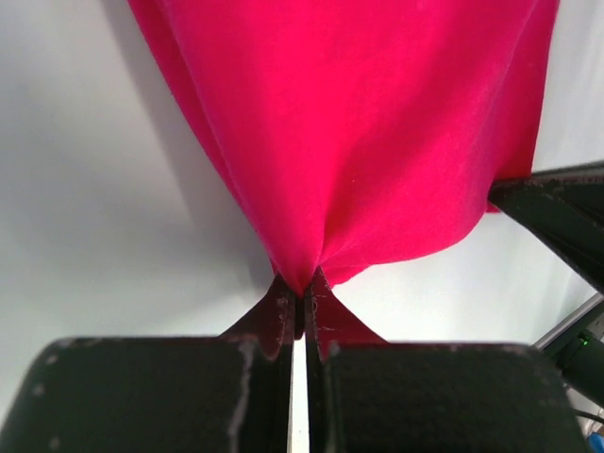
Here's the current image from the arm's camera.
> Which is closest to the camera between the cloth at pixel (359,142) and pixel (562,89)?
The cloth at pixel (359,142)
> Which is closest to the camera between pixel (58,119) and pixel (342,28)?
Pixel (58,119)
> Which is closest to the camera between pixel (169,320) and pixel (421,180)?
Pixel (169,320)
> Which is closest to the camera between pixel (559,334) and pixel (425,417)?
Pixel (425,417)
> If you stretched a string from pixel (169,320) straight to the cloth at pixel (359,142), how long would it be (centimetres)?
9.9 cm
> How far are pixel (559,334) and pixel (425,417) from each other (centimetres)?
46.4 cm
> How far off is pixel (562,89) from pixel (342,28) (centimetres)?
17.3 cm
